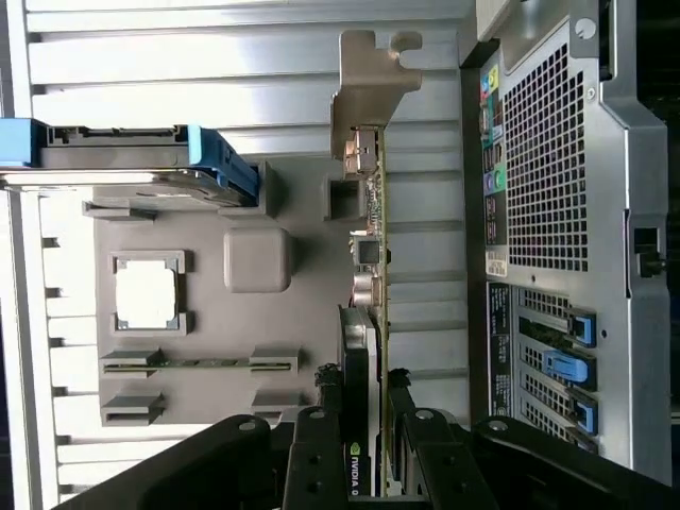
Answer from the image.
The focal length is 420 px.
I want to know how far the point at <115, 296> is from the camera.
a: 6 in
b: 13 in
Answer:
b
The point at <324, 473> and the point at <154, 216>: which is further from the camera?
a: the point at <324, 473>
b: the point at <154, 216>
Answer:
b
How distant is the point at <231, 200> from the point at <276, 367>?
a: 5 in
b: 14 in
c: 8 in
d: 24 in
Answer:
a
